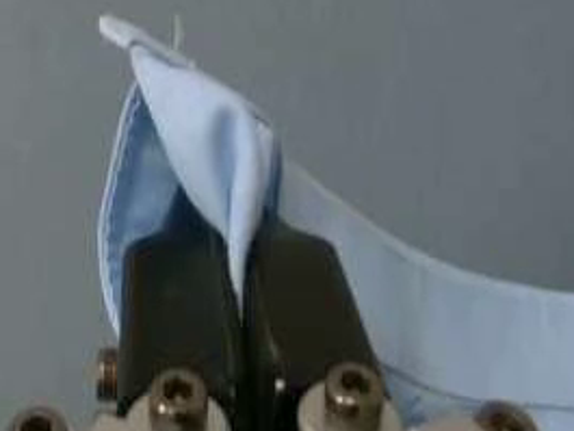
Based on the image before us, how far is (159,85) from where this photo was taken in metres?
0.131

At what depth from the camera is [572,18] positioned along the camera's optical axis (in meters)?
0.467

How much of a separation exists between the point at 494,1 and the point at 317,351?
0.385m

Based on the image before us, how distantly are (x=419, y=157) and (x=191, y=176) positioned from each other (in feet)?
1.178

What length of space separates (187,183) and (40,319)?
0.365 m

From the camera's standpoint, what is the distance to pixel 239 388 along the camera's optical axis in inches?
4.08

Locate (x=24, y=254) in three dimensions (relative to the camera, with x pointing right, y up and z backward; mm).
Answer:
(-174, -19, -444)

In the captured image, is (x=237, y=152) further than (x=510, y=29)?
No

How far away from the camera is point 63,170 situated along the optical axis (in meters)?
0.434

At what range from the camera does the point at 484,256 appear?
50.4 centimetres

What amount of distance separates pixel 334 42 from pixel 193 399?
1.195ft

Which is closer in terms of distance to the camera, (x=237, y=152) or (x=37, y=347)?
(x=237, y=152)

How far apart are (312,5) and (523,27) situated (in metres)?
0.129

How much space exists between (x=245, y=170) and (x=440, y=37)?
0.350 metres

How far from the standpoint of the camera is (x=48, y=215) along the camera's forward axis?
0.440 meters

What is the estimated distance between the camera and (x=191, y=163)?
130mm

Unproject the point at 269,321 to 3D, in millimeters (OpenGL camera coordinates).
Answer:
(-3, -12, -109)

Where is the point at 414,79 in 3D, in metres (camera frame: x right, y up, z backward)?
(0.075, 0.063, -0.459)

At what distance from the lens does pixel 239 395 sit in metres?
0.103

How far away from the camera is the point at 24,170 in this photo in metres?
0.429
